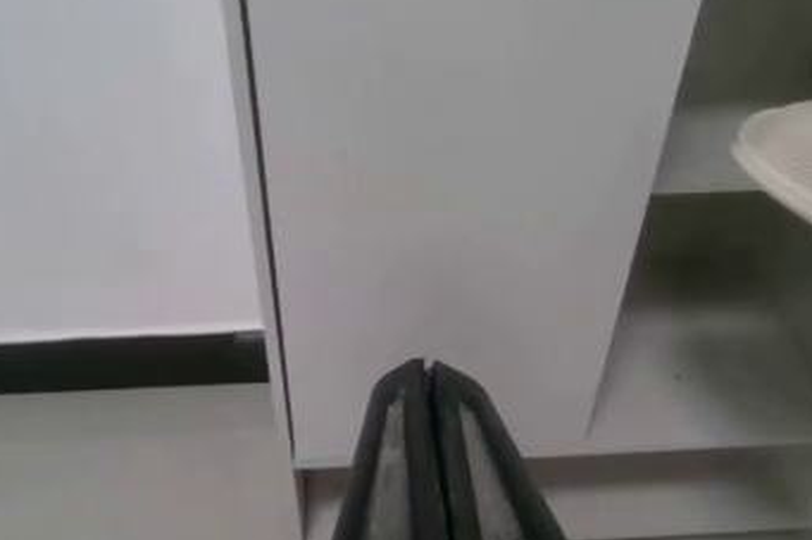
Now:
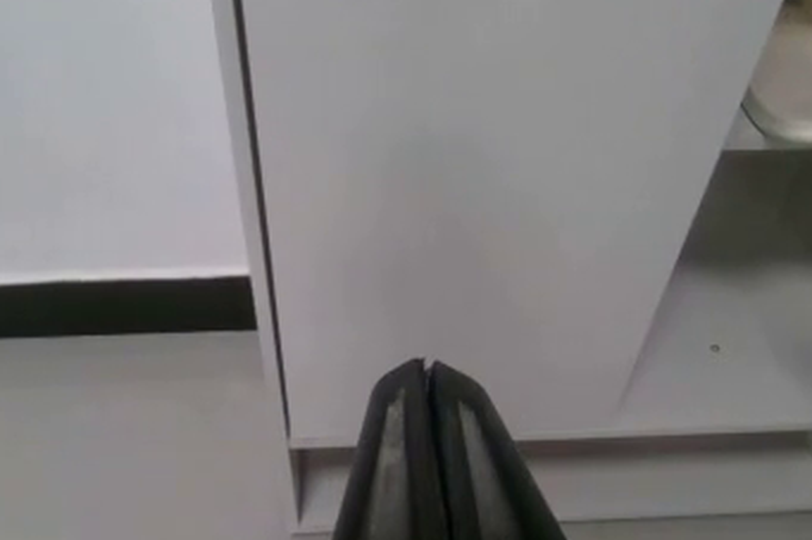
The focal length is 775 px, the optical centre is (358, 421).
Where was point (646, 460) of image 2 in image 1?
[624, 486]
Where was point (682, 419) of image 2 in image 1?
[649, 437]
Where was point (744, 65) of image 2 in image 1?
[661, 114]
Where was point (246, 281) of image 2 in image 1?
[254, 336]
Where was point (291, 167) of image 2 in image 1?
[296, 205]
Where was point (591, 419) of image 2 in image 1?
[566, 436]
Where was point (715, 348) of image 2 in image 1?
[677, 377]
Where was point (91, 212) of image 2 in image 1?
[116, 275]
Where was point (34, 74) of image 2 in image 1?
[72, 154]
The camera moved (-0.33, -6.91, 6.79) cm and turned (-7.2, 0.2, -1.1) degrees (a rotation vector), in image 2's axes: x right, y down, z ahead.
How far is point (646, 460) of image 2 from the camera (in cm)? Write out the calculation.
Match in image 1: (624, 486)
Lens distortion: small
Without the rotation = (624, 486) rotated by (7.2, -0.2, 1.1) degrees = (620, 393)
Disparity in y = 393 - 460 = -67 px
Pixels from centre = 393 - 421 = -28 px
Depth = (focal length * move down - pixels from centre * move ahead) / disparity = (775 * (-6.91) - (-28) * 6.79) / (-67) = (-5355.25 - (-190.12)) / (-67) = -5165.13 / (-67) = 77.1 cm
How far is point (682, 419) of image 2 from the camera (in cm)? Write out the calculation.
Match in image 1: (649, 437)
Lens distortion: small
Without the rotation = (649, 437) rotated by (7.2, -0.2, 1.1) degrees = (648, 345)
Disparity in y = 345 - 419 = -74 px
Pixels from centre = 345 - 421 = -76 px
Depth = (focal length * move down - pixels from centre * move ahead) / disparity = (775 * (-6.91) - (-76) * 6.79) / (-74) = (-5355.25 - (-516.04)) / (-74) = -4839.21 / (-74) = 65.4 cm
